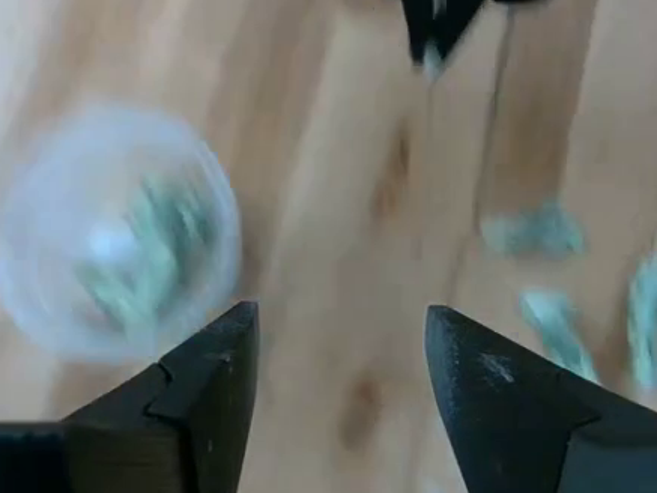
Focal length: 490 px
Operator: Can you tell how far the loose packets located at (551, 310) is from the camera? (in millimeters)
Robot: Approximately 236 millimeters.
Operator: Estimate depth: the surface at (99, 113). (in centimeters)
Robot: Approximately 26.5 centimeters.
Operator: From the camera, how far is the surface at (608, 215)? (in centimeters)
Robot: Approximately 24.5 centimeters.
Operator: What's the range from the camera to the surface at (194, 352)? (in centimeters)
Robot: Approximately 7.8 centimeters.
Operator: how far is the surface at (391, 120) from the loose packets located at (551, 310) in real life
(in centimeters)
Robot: Approximately 12.3 centimeters.
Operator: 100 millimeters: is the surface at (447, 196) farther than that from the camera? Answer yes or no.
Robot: Yes.
